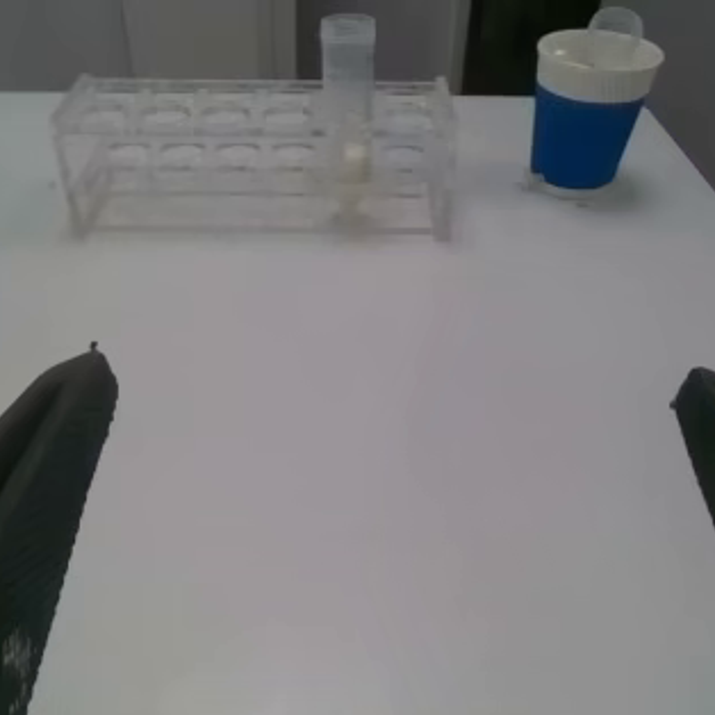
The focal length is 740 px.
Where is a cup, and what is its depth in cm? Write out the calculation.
Position in the image: (600, 60)
Endpoints: (537, 99), (641, 106)
Span in the image = sqrt((641 - 537)^2 + (106 - 99)^2) = 104 px
Actual span ≈ 6.6 cm
Distance from the camera = focal length * actual span / span in the image = 740 * 6.6 / 104 = 47.0 cm
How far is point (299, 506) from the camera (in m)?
0.313
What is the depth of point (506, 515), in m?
0.309
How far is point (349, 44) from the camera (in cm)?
41.4
